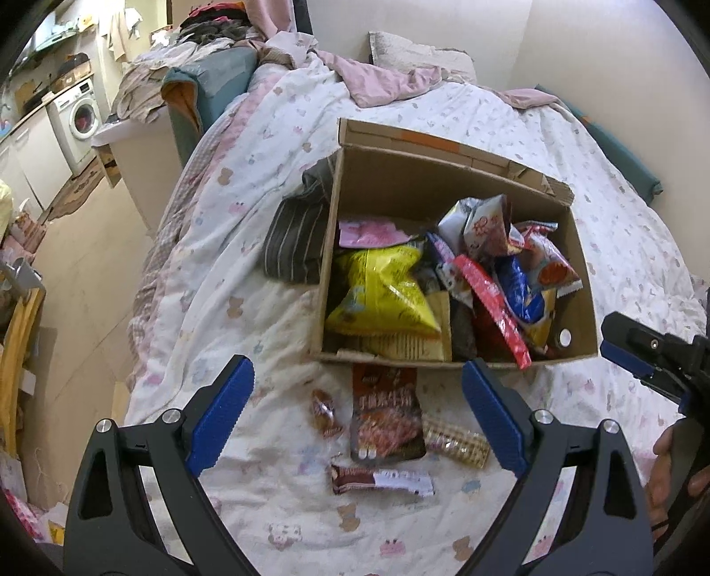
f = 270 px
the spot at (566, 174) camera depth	0.567 metres
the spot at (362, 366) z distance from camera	0.250 metres
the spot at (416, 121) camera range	0.583 metres
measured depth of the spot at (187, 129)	0.336 metres
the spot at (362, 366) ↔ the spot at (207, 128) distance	0.433 metres
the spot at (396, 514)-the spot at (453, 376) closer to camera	the spot at (396, 514)
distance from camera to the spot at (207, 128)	0.350 metres
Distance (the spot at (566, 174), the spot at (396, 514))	0.862 metres
